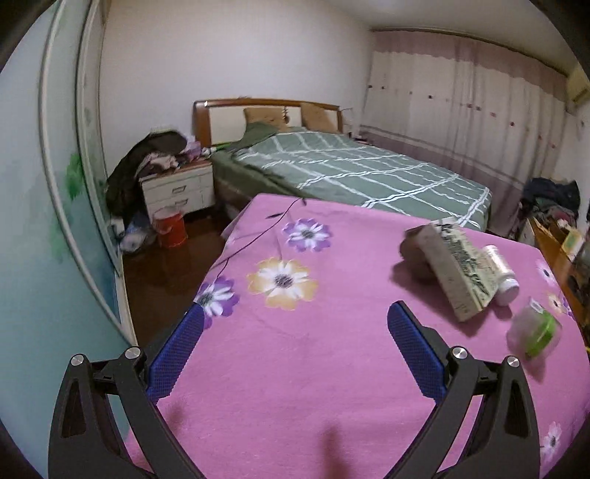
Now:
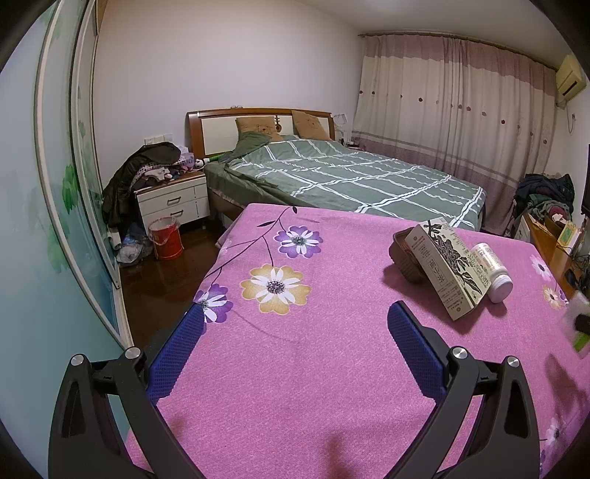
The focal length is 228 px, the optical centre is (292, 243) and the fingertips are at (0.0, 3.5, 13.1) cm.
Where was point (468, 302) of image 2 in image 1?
[476, 304]
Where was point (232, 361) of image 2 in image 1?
[237, 357]
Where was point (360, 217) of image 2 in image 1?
[369, 212]
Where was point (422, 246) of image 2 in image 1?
[432, 245]
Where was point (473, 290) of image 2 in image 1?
[482, 293]
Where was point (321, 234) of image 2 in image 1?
[331, 228]
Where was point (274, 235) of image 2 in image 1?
[283, 227]
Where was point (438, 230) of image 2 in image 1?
[449, 230]
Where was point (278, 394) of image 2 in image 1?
[285, 393]
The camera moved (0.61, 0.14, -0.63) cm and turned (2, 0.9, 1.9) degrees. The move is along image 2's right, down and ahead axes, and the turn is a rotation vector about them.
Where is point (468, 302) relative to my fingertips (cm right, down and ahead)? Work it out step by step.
Same point in image 1: (476, 304)
Lens distortion: too large to triangulate
Depth by eye ≈ 17.7 cm
Right of the camera ≈ 18.1 cm
Down from the camera ≈ 6.1 cm
From the fingertips = (right, down, depth) - fingertips = (18.1, 6.1, 17.7) - (0.0, 3.5, 13.1) = (18.1, 2.6, 4.6) cm
If I closed now, would that point be between the fingertips? no
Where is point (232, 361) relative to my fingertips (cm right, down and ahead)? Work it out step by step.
Same point in image 1: (237, 357)
Lens distortion: too large to triangulate
Depth by eye ≈ 16.1 cm
Right of the camera ≈ -4.9 cm
Down from the camera ≈ 9.5 cm
From the fingertips = (right, down, depth) - fingertips = (-4.9, 9.5, 16.1) - (0.0, 3.5, 13.1) = (-4.9, 6.0, 3.0) cm
If I closed now, would that point be between the fingertips? no
